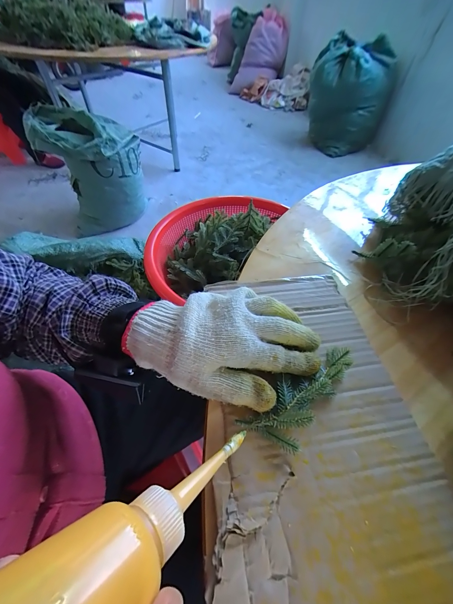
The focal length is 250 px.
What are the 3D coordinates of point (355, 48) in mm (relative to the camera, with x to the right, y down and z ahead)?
(804, -1588, 1546)

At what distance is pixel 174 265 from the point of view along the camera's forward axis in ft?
1.893

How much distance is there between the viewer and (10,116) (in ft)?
5.251

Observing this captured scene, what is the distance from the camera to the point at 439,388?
0.251 metres

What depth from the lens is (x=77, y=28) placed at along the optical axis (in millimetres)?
1128

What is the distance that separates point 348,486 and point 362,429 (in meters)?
0.048

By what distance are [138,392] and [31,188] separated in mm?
2028

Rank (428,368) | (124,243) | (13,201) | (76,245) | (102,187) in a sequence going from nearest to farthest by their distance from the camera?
(428,368), (76,245), (124,243), (102,187), (13,201)

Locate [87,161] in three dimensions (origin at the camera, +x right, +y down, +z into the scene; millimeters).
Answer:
(-645, -652, 1145)

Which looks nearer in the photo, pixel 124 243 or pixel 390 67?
pixel 124 243

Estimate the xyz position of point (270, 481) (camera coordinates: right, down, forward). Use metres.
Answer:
(0.034, 0.139, 0.191)

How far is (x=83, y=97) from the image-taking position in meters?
2.090

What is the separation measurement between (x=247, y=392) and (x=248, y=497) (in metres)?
0.074

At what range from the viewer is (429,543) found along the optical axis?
173mm

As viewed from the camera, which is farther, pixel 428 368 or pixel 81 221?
pixel 81 221

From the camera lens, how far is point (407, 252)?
0.305m

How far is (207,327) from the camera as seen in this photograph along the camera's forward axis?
0.220 metres

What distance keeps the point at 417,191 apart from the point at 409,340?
0.201m

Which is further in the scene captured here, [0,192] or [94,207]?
[0,192]

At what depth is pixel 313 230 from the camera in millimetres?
396

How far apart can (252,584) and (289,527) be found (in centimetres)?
3.9

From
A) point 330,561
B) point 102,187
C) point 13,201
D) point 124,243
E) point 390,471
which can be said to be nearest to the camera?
point 330,561

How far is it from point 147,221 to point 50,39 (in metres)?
0.868
